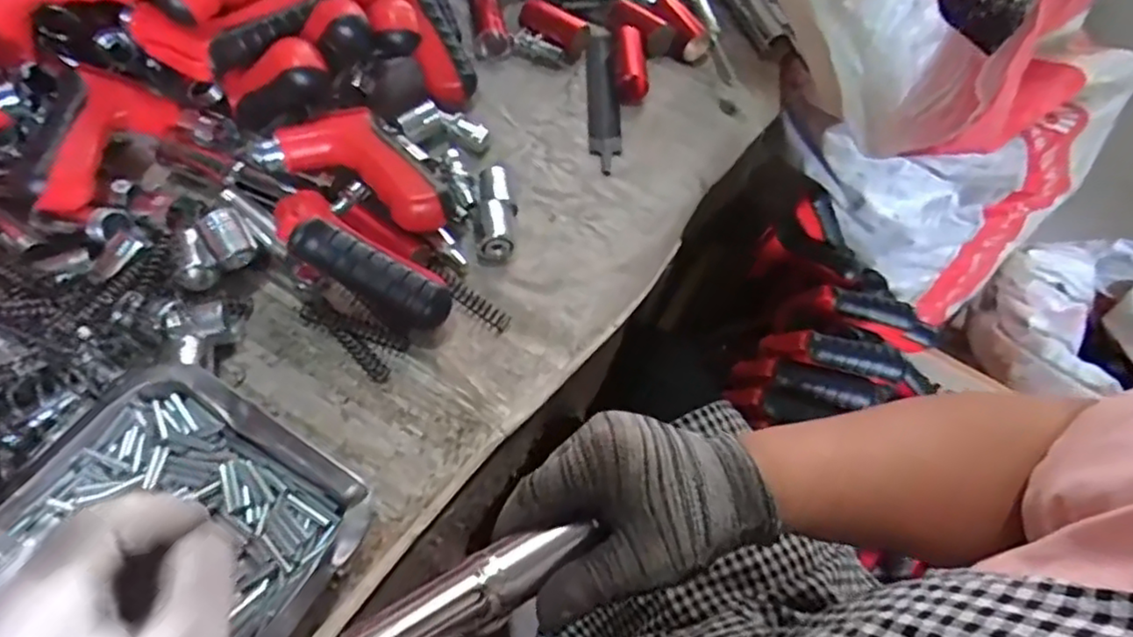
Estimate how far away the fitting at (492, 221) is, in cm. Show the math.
Edge pixels: (498, 164), (491, 265)
True size ≈ 7.4 cm
Apparent size = √((498 - 491)² + (265 - 164)²) = 101 px
Focal length ≈ 660 px
Depth = focal length · true size / apparent size = 660 · 7.4 / 101 = 48.4 cm
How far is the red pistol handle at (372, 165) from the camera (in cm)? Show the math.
Edge pixels: (274, 132), (446, 220)
True size ≈ 13.5 cm
Apparent size = √((446 - 274)² + (220 - 132)²) = 193 px
Depth = focal length · true size / apparent size = 660 · 13.5 / 193 = 46.2 cm
